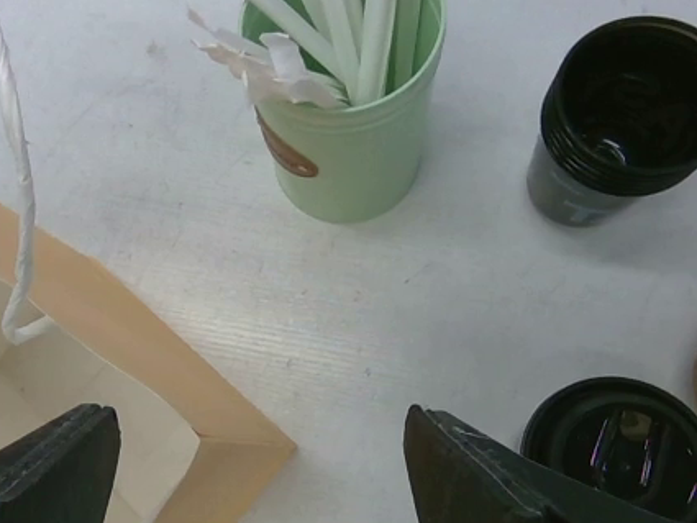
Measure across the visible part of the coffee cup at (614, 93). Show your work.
True span: about 9.1 cm
Endpoints: (587, 33), (660, 191)
Apparent span = sqrt((660 - 587)^2 + (191 - 33)^2) = 174 px
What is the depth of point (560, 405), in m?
0.325
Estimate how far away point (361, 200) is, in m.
0.423
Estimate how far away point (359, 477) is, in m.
0.424
